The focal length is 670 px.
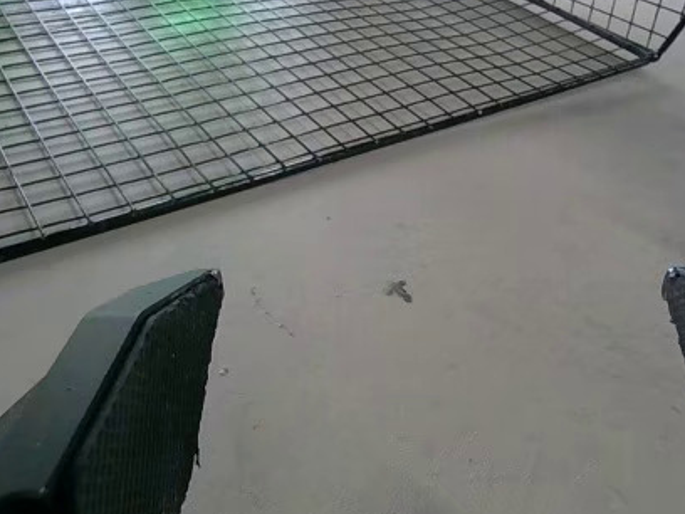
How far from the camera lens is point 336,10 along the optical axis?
0.328 m

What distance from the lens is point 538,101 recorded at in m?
0.258

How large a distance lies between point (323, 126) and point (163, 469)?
0.563 ft

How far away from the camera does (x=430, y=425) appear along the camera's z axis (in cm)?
14.1

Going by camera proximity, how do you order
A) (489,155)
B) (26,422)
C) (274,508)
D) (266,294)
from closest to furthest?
1. (26,422)
2. (274,508)
3. (266,294)
4. (489,155)

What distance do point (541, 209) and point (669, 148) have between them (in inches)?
3.03

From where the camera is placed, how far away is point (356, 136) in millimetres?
230

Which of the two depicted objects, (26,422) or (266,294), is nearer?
(26,422)

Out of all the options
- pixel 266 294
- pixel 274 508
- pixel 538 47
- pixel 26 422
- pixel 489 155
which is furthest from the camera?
pixel 538 47

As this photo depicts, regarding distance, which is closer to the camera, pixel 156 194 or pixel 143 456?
pixel 143 456

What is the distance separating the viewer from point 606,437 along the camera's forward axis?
0.458 feet

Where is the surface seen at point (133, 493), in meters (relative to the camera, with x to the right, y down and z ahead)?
(-0.021, 0.024, 0.070)

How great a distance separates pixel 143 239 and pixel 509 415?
0.103 m

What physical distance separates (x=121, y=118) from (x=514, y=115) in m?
0.141

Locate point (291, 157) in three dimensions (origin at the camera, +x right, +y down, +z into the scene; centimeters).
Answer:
(-1.6, -3.2, 21.6)

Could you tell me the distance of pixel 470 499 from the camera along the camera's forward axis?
0.127m

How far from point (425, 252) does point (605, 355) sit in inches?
2.14

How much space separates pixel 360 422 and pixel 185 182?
98 mm

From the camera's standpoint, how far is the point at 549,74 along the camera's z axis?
28.8cm

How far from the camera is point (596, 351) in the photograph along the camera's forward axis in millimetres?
160

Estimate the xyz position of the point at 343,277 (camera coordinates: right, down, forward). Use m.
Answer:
(0.001, 0.005, 0.174)

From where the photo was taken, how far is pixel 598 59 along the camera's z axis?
307mm
